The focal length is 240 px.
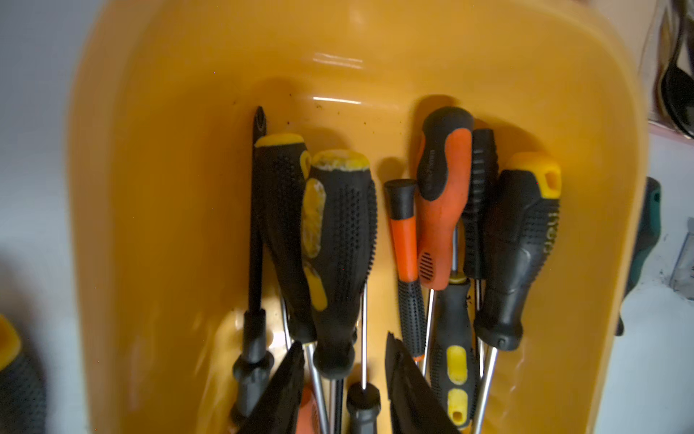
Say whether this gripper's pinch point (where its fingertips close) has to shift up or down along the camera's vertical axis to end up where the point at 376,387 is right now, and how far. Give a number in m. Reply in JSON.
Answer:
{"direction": "down", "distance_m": 0.039}

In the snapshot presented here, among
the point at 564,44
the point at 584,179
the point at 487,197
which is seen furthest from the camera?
the point at 487,197

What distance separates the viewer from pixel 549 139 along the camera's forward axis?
101 millimetres

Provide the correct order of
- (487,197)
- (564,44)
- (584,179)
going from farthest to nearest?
(487,197) > (584,179) > (564,44)

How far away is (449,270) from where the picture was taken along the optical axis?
0.407 feet

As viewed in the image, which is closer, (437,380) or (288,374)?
(288,374)

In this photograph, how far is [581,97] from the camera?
83mm

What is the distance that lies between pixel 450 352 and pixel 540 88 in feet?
0.402

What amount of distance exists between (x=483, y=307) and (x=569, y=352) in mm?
35

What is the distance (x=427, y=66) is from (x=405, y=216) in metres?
0.059

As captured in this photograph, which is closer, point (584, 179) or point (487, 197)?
point (584, 179)

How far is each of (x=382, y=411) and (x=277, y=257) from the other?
0.118 metres

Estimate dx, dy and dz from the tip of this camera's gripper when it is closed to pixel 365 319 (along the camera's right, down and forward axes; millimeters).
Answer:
(11, 1, 31)

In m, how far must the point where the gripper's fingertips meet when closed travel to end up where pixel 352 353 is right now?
0.005

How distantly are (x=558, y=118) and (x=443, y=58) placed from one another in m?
0.050

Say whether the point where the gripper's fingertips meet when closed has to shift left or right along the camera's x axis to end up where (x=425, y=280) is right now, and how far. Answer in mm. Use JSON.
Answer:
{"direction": "right", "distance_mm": 42}

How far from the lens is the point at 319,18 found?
7.1 cm

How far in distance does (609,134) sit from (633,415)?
1.186ft

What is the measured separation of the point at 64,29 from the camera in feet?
0.261

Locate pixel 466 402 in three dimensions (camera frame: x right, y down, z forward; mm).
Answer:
(66, 97, 132)

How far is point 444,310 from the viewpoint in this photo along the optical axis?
13.2 cm

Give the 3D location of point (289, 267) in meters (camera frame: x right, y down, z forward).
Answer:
(-0.021, 0.019, 0.091)

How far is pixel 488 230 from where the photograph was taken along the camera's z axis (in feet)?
0.375

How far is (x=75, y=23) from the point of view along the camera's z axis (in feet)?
0.264

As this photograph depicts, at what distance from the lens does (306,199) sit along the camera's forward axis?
0.241 ft

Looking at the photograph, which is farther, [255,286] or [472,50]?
[255,286]

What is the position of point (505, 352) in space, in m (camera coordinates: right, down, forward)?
(0.085, 0.070, 0.129)
